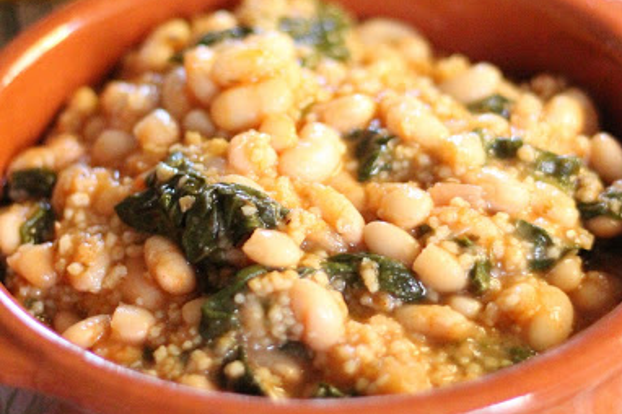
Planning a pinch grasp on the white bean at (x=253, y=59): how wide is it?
9 millimeters
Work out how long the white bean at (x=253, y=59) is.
17 millimeters
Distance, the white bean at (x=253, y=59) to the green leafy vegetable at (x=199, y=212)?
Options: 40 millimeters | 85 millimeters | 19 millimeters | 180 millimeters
40 millimeters
